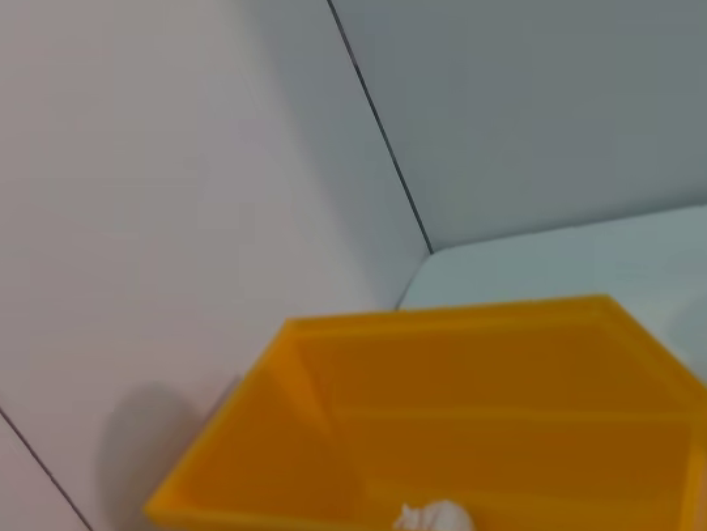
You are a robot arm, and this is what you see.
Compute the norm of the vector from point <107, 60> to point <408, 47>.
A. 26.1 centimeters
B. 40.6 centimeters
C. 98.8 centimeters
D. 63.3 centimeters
A. 26.1 centimeters
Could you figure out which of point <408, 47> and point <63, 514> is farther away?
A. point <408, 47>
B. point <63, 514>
A. point <408, 47>
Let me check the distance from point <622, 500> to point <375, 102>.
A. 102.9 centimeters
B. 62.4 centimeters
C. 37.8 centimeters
C. 37.8 centimeters
